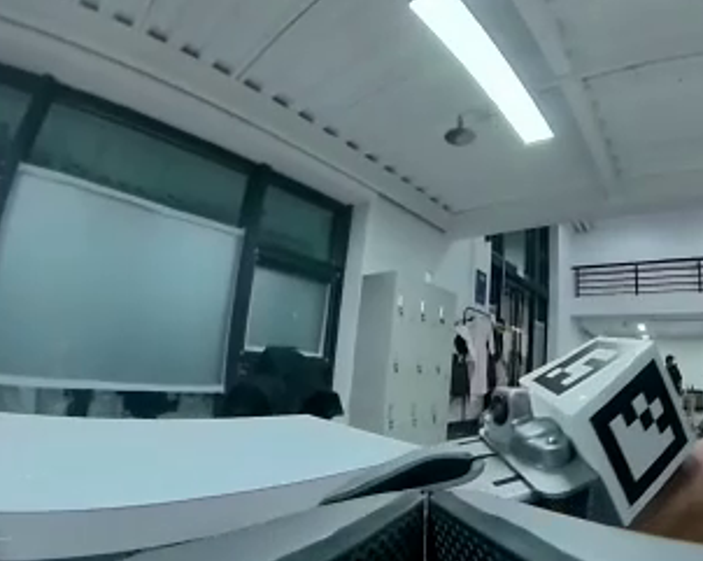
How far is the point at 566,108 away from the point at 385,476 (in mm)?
2727

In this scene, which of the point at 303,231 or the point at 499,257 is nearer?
the point at 303,231

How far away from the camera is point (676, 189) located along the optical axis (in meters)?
2.26

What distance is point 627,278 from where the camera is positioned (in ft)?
13.60

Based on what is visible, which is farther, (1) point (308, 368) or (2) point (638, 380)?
(1) point (308, 368)

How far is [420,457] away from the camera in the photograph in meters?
0.19

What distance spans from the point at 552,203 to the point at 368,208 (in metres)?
1.85

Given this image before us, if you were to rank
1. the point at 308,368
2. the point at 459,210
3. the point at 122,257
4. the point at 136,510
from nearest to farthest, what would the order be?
1. the point at 136,510
2. the point at 308,368
3. the point at 122,257
4. the point at 459,210

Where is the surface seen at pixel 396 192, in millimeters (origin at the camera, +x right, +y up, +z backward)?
(436, 891, -3481)

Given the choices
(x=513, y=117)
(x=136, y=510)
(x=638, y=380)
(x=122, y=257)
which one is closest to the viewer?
(x=638, y=380)

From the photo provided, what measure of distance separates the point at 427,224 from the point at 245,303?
7.092 ft

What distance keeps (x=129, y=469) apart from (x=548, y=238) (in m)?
5.63

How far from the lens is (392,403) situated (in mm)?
2670

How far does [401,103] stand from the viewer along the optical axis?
8.020ft

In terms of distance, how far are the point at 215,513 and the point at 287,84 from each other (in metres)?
2.72

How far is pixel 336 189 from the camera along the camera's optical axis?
10.638 ft

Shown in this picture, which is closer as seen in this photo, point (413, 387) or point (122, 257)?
point (122, 257)

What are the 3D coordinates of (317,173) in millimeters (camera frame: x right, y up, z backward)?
(-299, 914, -3018)

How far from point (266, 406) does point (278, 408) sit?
0.06 meters

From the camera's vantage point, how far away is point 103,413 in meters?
2.12

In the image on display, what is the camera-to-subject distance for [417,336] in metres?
2.94

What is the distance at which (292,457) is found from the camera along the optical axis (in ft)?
1.14

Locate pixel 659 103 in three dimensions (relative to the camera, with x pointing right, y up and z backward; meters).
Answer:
(1.982, 1.278, -1.701)
